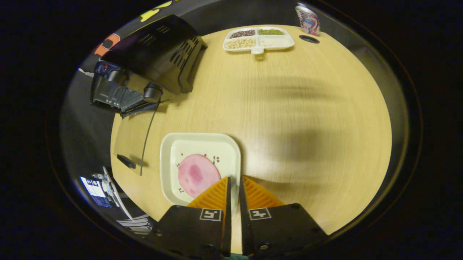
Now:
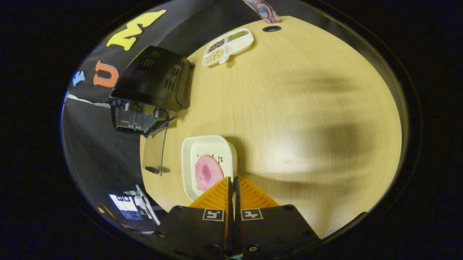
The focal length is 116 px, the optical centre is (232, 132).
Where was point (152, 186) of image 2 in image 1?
[122, 175]
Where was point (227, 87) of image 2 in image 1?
[254, 82]
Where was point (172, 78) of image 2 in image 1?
[182, 52]
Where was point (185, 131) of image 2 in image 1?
[179, 120]
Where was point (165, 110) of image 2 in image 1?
[161, 89]
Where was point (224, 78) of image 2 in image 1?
[249, 70]
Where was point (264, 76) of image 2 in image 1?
[301, 85]
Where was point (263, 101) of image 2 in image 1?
[297, 111]
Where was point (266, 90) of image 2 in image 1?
[302, 100]
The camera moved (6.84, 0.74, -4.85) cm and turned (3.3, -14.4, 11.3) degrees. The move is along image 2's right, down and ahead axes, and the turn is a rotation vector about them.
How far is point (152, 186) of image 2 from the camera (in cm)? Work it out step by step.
Same point in image 1: (122, 175)
Lens distortion: too large to triangulate
Depth by eye ≈ 45.2 cm
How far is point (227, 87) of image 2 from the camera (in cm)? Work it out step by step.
Same point in image 1: (254, 82)
Lens distortion: too large to triangulate
Depth by eye ≈ 21.2 cm
